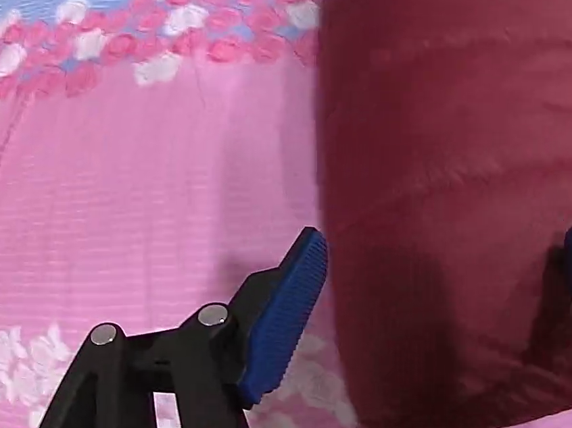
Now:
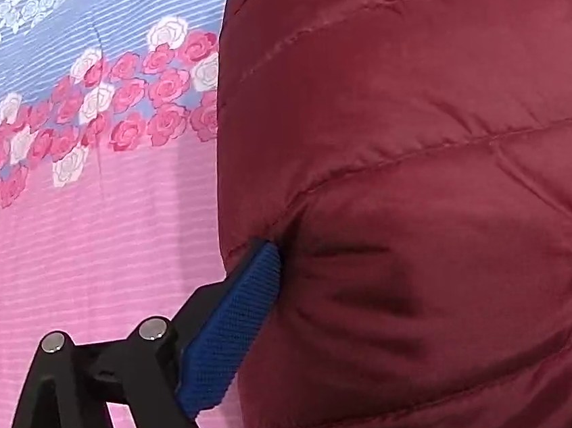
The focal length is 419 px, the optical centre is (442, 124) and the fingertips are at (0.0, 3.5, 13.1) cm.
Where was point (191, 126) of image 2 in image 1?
[294, 53]
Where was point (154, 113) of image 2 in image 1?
[254, 37]
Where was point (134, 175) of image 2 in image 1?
[237, 84]
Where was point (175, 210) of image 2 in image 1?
[283, 116]
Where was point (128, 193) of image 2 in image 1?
[231, 98]
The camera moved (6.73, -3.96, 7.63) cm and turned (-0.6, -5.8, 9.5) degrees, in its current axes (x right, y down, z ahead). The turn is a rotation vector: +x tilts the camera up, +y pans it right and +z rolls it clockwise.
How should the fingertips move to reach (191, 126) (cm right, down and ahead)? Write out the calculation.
In image 1: (294, 53)
Lens distortion: too large to triangulate
Depth by eye ≈ 22.2 cm
Right of the camera ≈ -15.3 cm
Down from the camera ≈ 0.1 cm
From the fingertips = (right, down, depth) - fingertips = (-15.3, 0.1, 22.2) - (0.0, 3.5, 13.1) = (-15.3, -3.4, 9.1) cm
If I closed now, would that point be between the fingertips? no
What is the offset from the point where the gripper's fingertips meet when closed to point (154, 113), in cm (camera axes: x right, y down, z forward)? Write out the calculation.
In image 1: (254, 37)
Lens distortion: too large to triangulate
Depth by eye ≈ 22.8 cm
Right of the camera ≈ -19.0 cm
Down from the camera ≈ -0.8 cm
From the fingertips = (right, down, depth) - fingertips = (-19.0, -0.8, 22.8) - (0.0, 3.5, 13.1) = (-19.0, -4.3, 9.7) cm
If I closed now, would that point be between the fingertips? no
